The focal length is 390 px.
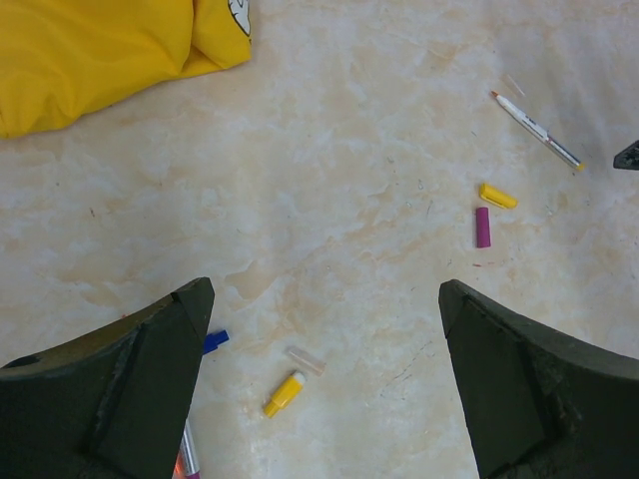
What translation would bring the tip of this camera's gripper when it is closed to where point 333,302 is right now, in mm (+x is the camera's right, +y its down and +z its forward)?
(7, 36, 192)

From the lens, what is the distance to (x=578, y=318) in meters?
0.406

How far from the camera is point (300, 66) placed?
0.373m

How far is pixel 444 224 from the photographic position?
38.4cm

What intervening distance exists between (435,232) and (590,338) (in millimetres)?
206

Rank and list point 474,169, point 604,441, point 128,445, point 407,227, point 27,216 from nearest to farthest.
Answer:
point 604,441 < point 128,445 < point 27,216 < point 407,227 < point 474,169

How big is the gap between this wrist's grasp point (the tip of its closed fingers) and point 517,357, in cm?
7.5

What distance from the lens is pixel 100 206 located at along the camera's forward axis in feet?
1.003

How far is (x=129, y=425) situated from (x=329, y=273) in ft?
0.859

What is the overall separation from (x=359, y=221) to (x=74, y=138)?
0.812 feet

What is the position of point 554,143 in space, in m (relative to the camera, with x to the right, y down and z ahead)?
(0.258, -0.109, 0.433)

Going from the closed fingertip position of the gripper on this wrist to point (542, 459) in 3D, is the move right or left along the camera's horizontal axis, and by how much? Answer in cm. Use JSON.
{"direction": "right", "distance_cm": 4.4}

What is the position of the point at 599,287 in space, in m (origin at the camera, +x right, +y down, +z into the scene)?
(0.299, 0.052, 0.420)

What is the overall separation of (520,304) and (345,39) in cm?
32.1

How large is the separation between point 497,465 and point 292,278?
0.814ft

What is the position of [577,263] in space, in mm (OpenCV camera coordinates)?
(274, 26, 418)

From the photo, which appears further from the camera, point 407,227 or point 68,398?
point 407,227

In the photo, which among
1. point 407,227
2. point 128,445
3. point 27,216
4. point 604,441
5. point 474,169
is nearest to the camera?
point 604,441

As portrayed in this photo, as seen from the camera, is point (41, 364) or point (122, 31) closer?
point (41, 364)

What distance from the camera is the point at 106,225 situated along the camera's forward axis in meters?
0.305

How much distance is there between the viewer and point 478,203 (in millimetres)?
398

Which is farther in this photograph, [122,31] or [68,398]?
[122,31]

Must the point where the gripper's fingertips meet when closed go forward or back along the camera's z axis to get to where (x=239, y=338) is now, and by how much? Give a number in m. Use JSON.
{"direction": "forward", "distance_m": 0.166}

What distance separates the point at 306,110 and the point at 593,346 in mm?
328

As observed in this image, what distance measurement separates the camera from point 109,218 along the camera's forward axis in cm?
30.6

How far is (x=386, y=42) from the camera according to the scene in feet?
1.326

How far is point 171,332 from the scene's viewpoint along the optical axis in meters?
0.111
